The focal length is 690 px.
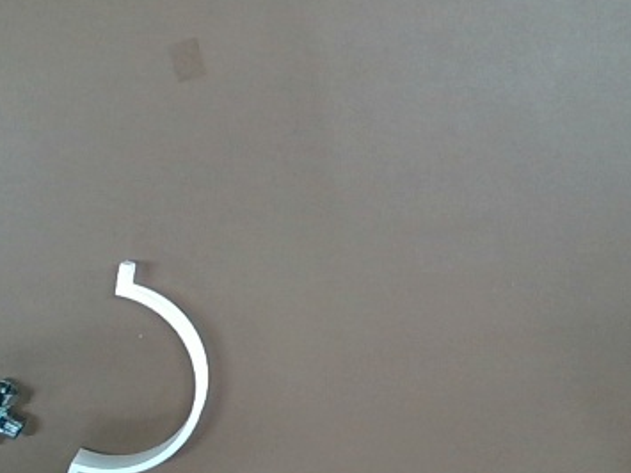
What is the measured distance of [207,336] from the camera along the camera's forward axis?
56.5 cm

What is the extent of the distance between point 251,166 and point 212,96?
6.2cm

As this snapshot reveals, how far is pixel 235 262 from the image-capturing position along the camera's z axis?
561 millimetres

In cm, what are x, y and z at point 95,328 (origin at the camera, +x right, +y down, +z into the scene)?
(-18.4, 7.6, 56.2)

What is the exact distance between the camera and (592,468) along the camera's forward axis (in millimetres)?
584

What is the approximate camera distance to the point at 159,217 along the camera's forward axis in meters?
0.556

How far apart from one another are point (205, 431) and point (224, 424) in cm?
1.8

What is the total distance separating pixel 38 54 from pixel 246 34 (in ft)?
0.543

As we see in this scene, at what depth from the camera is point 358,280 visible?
0.565 meters

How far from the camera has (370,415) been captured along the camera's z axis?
1.886 feet

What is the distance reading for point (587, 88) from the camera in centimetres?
55.7

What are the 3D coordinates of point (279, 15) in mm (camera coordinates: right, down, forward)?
(-28, -172, 546)

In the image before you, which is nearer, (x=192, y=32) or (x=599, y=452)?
(x=192, y=32)

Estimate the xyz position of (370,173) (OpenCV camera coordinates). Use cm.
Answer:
(4.3, -5.0, 55.8)

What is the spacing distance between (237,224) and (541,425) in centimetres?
30.5

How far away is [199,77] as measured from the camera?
0.548 metres

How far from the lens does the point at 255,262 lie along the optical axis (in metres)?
0.561

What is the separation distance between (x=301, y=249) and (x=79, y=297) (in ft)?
0.617

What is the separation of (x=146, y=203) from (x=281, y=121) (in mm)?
127
